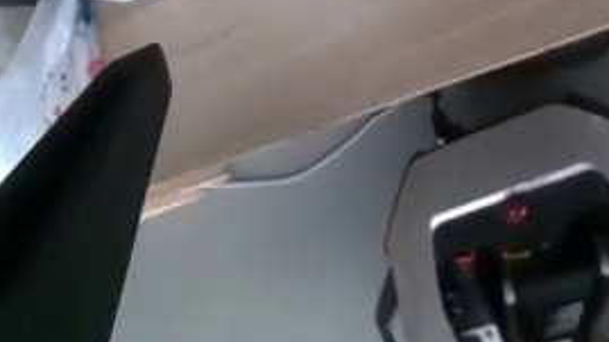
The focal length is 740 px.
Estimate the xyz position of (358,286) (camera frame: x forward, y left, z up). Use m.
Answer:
(1.396, -0.104, -0.212)

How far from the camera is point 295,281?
1470mm

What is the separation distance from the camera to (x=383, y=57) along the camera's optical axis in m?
0.502

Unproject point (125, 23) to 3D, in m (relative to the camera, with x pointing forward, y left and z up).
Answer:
(0.615, 0.144, 0.121)

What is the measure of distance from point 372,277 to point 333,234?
0.107m

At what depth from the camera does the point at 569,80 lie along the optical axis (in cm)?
114.5

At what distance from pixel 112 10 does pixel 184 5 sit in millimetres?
75

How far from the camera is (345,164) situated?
1356mm

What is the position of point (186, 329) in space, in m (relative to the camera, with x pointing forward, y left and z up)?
(1.641, 0.242, -0.331)

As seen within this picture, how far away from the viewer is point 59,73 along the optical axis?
604mm

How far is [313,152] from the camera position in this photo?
4.570 ft

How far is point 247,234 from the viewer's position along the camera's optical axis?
1.507m

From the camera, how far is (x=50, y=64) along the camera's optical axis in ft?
1.954

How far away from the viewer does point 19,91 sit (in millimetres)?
583
